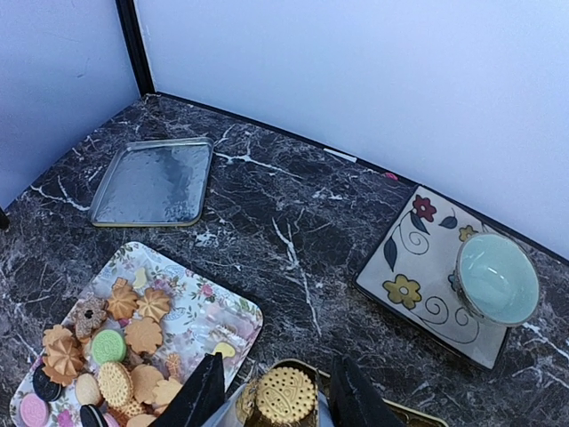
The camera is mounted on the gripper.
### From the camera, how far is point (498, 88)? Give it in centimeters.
30.1 cm.

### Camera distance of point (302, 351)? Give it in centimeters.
30.1 cm.

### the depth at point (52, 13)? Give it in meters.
0.387 m.

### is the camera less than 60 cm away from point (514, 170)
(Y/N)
Y.

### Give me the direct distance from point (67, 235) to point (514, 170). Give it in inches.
27.0 in.

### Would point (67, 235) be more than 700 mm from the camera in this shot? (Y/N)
N.

